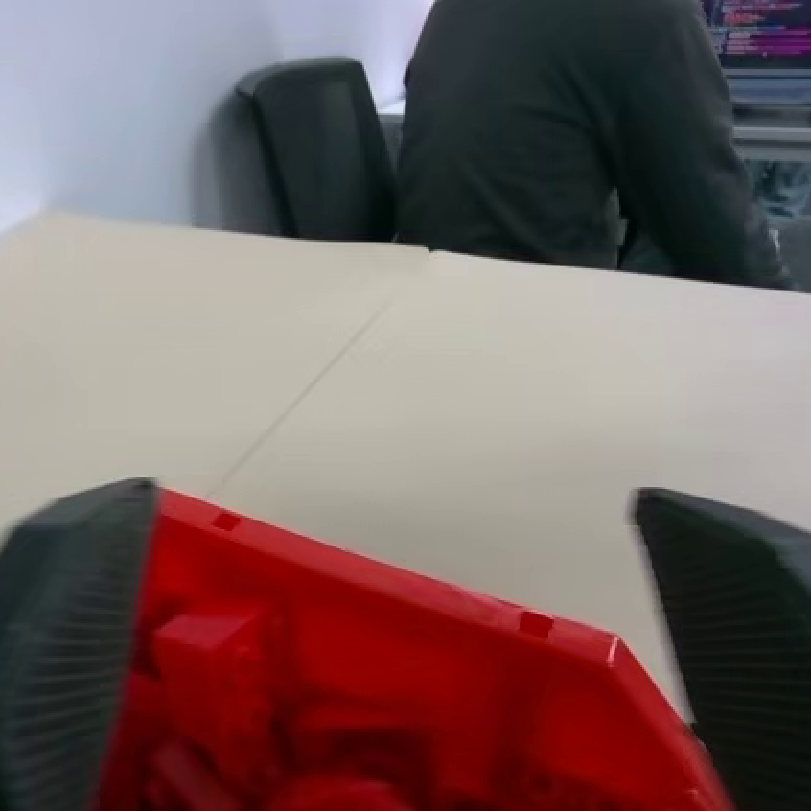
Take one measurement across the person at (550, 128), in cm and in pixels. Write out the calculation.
True size ≈ 36.9 cm
Edge pixels: (405, 116), (734, 144)
Size in the image = √((734 - 405)² + (144 - 116)²) = 330 px
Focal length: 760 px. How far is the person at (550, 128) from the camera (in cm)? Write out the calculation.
Depth = focal length · true size / size in the image = 760 · 36.9 / 330 = 85.0 cm
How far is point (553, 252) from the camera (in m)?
0.865
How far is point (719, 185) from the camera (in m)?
0.769
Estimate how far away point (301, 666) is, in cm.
21.5
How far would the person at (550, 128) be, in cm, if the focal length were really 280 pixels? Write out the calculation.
Depth = focal length · true size / size in the image = 280 · 36.9 / 330 = 31.3 cm
